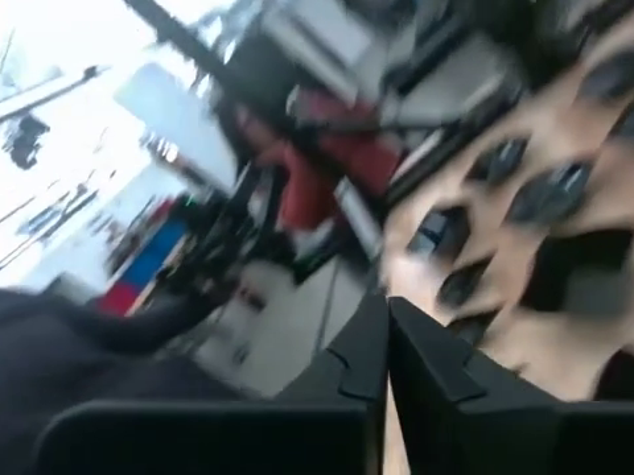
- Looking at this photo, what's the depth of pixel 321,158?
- 2.4 ft
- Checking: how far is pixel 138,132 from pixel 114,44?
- 2.3 ft
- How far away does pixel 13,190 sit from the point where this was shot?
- 11.5 ft
